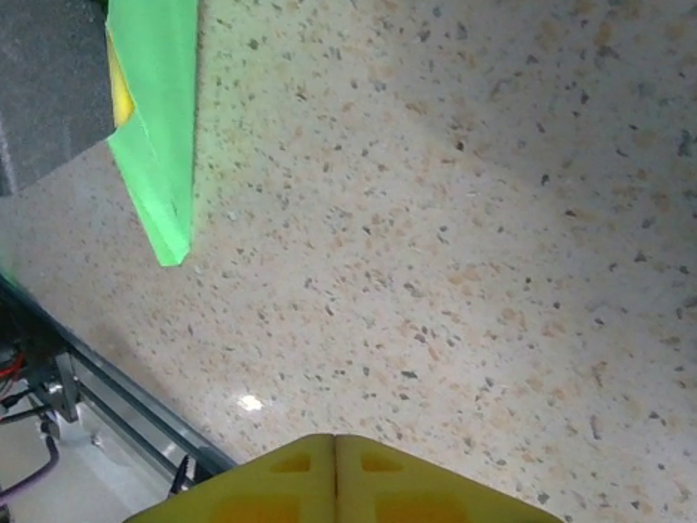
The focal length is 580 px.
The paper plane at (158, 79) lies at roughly 17.8 cm from the camera.
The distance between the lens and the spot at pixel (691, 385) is 12.2 cm.
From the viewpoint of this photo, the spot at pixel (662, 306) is 12.1 cm away.
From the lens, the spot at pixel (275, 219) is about 19.6 cm away.
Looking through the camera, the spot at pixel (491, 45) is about 12.6 cm away.
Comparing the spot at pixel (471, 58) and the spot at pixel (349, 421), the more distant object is the spot at pixel (349, 421).
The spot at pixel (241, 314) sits 23.0 cm from the camera.
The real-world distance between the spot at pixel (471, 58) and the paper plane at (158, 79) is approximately 10.0 cm.
